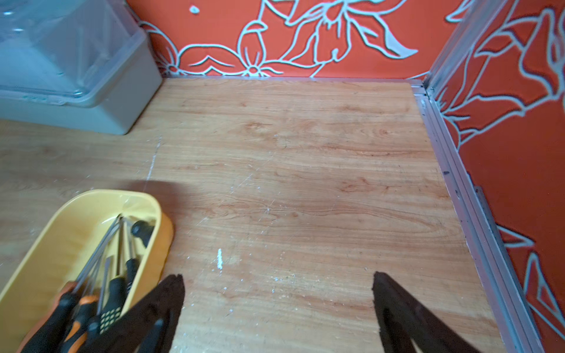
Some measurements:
Only counting the approach direction, the shallow yellow plastic storage box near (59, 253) is forward of the fingertip plane by one hundred fifty millimetres.
The side of the gripper that the shallow yellow plastic storage box is on is the left.
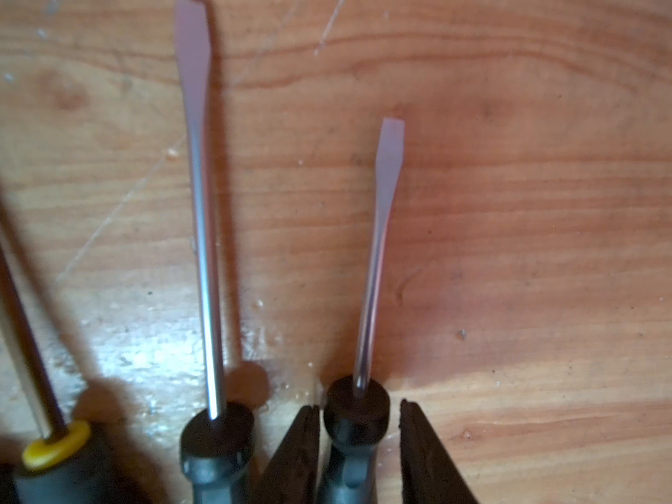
The side of the gripper that the small screwdriver near (71, 486) is on is the left.
